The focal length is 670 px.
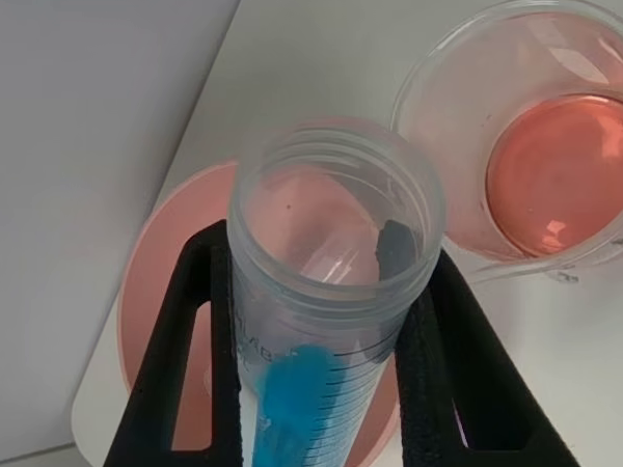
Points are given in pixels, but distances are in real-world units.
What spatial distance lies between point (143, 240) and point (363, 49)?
0.487 feet

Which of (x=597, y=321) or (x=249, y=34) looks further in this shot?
(x=249, y=34)

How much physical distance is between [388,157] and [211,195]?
203 millimetres

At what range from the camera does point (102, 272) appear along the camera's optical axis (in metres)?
0.402

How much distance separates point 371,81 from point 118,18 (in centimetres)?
13.0

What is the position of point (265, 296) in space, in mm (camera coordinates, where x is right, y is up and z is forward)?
(-7, -10, 105)

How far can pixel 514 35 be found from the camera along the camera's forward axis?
0.740ft

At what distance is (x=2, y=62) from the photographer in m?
0.287

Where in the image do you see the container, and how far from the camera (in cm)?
(551,149), 29.9 cm

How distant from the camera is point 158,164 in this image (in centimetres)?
39.9

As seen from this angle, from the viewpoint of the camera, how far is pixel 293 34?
0.372 metres

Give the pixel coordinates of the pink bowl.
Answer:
(156, 294)

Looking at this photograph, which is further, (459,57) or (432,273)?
(459,57)

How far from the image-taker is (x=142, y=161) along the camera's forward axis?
38.7 centimetres

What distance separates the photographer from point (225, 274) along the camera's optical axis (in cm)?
11.4

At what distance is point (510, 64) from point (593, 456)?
166 mm

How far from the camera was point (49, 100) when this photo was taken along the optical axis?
31.6cm

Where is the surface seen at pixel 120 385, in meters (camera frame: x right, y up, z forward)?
(-0.123, -0.098, 0.419)
